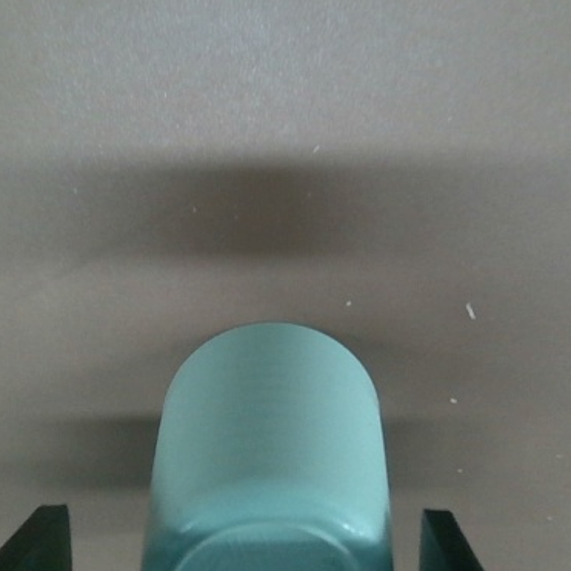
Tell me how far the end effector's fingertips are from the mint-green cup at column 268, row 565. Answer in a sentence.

From the end effector fingertips to the mint-green cup at column 268, row 565 it is 46 mm.

